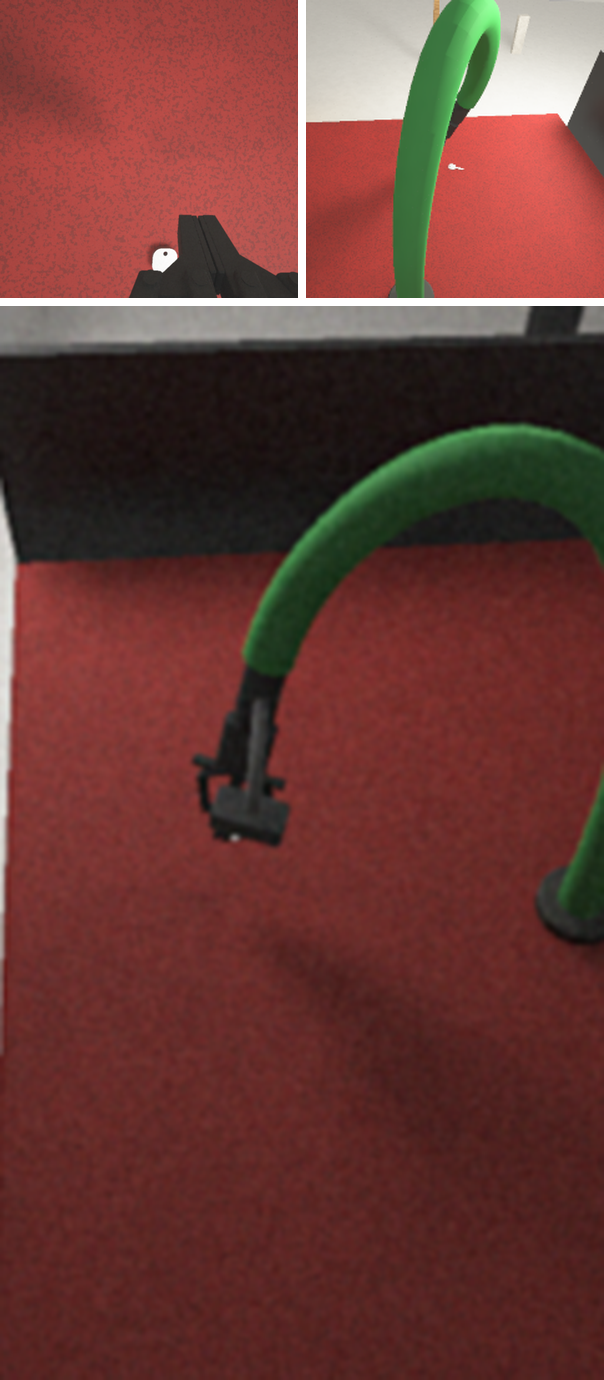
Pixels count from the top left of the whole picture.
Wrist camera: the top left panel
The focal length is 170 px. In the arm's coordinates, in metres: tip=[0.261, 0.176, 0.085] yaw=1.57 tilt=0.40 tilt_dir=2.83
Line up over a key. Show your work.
Key: pixel (162, 258)
Spot straight below the gripper: (166, 194)
Error right in the image ≈ -0.004 m
Error up in the image ≈ -0.051 m
Image right, in the arm's axes = (cos(yaw), sin(yaw)) = (cos(1.57), sin(1.57)) = (0.001, 1.000)
Image up, in the arm's axes = (-sin(yaw), cos(yaw)) = (-1.000, 0.001)
Move = error right · image right + error up · image up = -0.004 · (0.001, 1.000) + (-0.051) · (-1.000, 0.001) = (0.051, -0.004) m
Goal = tip + move = (0.261, 0.176) + (0.051, -0.004) = (0.312, 0.172) m
Length of the move = √(0.051² + (-0.004)²) = 0.051 m
Lined up before moving (within 0.02 m)? 0.051 ≥ 0.02, so no
